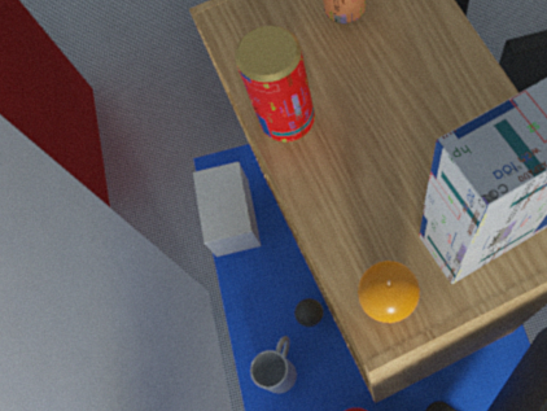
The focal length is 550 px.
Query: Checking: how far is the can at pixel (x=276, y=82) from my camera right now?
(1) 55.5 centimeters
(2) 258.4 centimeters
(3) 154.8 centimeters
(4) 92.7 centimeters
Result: 1
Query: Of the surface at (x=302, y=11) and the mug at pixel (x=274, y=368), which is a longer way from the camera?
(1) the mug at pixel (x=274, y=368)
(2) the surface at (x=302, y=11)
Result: 1
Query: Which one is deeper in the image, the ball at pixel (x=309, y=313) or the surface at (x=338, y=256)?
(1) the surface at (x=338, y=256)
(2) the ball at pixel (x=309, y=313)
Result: 2
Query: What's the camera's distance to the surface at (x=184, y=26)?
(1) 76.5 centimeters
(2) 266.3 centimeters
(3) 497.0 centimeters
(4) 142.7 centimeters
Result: 2
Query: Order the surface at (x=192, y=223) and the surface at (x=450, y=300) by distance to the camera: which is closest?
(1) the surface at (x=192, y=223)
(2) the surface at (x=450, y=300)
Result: 2
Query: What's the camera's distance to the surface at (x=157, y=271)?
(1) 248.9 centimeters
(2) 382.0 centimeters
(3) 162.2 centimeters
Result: 3
